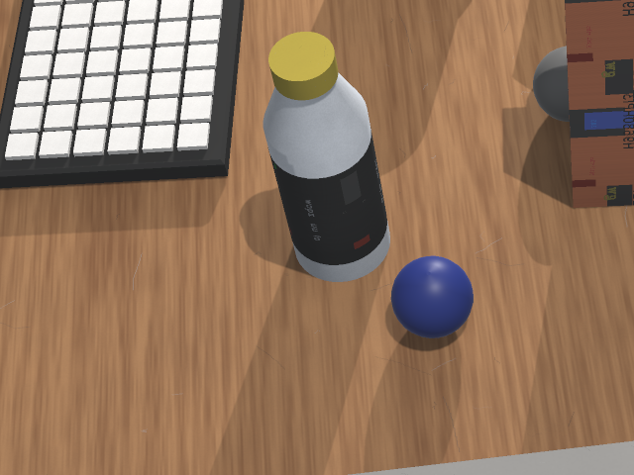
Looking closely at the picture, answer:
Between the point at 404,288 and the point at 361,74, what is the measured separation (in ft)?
0.575

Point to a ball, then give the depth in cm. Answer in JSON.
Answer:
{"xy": [432, 297], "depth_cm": 83.3}

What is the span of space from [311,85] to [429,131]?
16.8 cm

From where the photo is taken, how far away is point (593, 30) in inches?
31.08

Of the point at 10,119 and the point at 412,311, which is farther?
the point at 10,119

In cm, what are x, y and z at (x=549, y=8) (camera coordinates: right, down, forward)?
(12.9, -12.8, 98.0)

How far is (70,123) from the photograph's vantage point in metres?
0.957

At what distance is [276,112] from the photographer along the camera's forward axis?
80.8cm

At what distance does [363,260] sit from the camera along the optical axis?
2.888 feet

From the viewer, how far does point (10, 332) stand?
2.954 ft

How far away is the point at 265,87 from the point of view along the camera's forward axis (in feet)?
3.199

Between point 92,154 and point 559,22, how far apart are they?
26.7 cm

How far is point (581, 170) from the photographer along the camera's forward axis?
0.871m

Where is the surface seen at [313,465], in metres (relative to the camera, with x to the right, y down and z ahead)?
(-0.002, 0.108, 0.830)

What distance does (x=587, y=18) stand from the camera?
78.3cm

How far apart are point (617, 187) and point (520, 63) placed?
112 millimetres

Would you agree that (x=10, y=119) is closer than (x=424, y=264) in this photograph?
No
